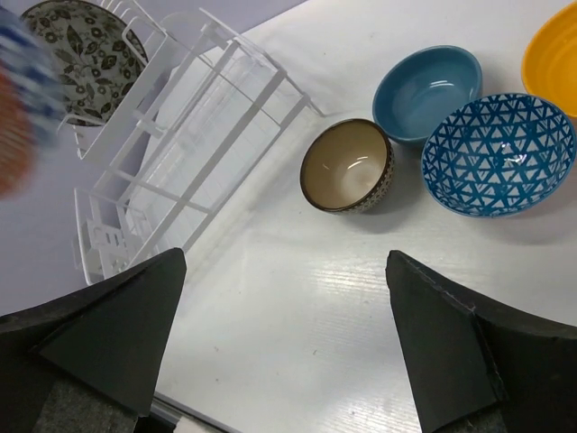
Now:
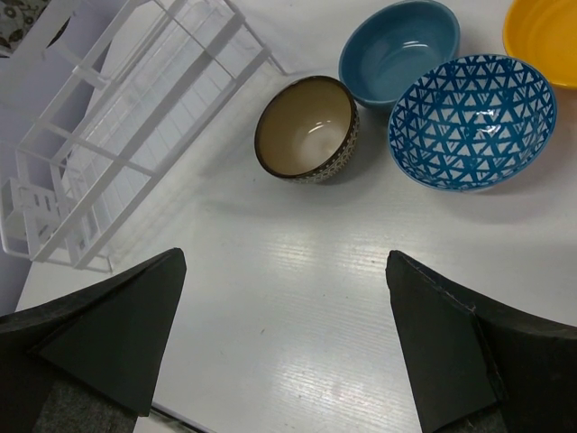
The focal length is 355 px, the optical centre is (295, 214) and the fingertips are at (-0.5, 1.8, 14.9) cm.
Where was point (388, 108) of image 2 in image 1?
[420, 144]
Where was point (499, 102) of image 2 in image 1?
[524, 133]
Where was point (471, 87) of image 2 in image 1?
[496, 121]
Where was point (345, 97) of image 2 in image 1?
[380, 136]
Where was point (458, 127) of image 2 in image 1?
[487, 157]
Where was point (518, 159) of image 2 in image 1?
[546, 185]
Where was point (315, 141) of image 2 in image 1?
[354, 176]
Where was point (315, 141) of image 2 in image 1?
[355, 175]
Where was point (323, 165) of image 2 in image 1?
[363, 198]
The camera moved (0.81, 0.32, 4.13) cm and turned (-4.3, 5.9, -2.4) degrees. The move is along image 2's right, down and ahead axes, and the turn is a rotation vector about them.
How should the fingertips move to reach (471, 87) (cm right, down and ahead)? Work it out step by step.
Same point in image 1: (496, 121)
Lens distortion: small
With the camera's turn undone = (496, 121) rotated by (4.3, -5.9, 2.4) degrees = (458, 105)
Shift in y = 105 - 87 = 18 px
Pixels from centre = 105 - 214 = -109 px
Depth = (focal length * move down - pixels from centre * move ahead) / shift = (355 * 0.32 - (-109) * 4.13) / 18 = (113.6 - (-450.17)) / 18 = 563.77 / 18 = 31.3 cm
Right of the camera ≈ 15.6 cm
Down from the camera ≈ -11.4 cm
From the fingertips = (right, down, depth) - fingertips = (15.6, -11.4, 31.3) - (-0.5, 1.8, 14.9) = (16.1, -13.2, 16.4) cm
Would closing now pinch that exact spot? no
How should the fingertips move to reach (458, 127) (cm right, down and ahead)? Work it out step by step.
Same point in image 1: (487, 157)
Lens distortion: small
With the camera's turn undone = (487, 157) rotated by (4.3, -5.9, 2.4) degrees = (447, 140)
Shift in y = 140 - 127 = 13 px
Pixels from centre = 140 - 214 = -74 px
Depth = (focal length * move down - pixels from centre * move ahead) / shift = (355 * 0.32 - (-74) * 4.13) / 13 = (113.6 - (-305.62)) / 13 = 419.22 / 13 = 32.2 cm
Right of the camera = (x - centre x) * depth / focal length = (458 - 295) * 32.2 / 355 = 14.8 cm
Down from the camera = (y - centre y) * depth / focal length = (127 - 214) * 32.2 / 355 = -7.9 cm
From the fingertips = (right, down, depth) - fingertips = (14.8, -7.9, 32.2) - (-0.5, 1.8, 14.9) = (15.3, -9.7, 17.3) cm
Would closing now pinch that exact spot? no
